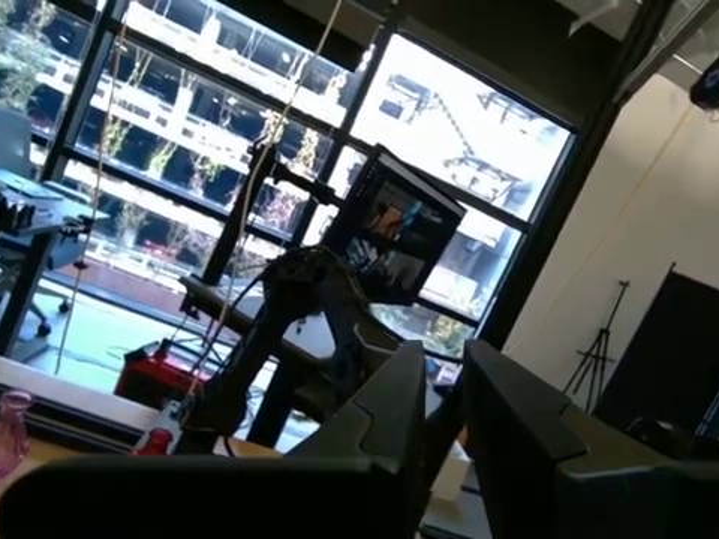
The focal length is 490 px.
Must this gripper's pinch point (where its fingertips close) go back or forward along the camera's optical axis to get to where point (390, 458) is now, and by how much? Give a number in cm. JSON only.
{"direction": "back", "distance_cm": 5.2}

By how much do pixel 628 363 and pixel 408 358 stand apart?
313.4cm

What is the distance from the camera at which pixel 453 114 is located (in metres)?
3.43

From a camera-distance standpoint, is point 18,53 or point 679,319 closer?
point 679,319

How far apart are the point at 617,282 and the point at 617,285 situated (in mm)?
23

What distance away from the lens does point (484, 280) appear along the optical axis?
3.69m

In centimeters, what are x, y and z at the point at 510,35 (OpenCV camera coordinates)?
(104.4, -162.5, 329.2)

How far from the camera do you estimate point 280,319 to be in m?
0.68

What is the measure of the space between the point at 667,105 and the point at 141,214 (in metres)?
3.70

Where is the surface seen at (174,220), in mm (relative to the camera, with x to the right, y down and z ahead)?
(-1259, -332, 3416)

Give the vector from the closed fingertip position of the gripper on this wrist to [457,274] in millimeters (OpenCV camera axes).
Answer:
(732, 21, 3548)

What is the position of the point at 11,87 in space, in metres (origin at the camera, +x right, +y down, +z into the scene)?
(-2.173, -1.139, 3.189)

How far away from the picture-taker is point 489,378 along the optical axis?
0.269 ft

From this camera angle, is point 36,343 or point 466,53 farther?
point 466,53

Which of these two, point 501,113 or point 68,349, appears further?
point 501,113

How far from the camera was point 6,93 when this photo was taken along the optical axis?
319.2 centimetres

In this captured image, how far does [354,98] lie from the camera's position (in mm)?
3355

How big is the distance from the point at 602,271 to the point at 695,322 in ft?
3.06

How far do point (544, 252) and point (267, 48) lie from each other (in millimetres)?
3052

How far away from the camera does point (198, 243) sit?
3.46m

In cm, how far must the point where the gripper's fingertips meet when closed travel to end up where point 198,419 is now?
73.2

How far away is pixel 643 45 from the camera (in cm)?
68.5

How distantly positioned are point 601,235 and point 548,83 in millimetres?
1157

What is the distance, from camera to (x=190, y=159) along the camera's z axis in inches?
132.67

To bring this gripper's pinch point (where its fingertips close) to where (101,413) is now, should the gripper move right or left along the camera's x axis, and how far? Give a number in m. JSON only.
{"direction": "left", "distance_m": 0.451}
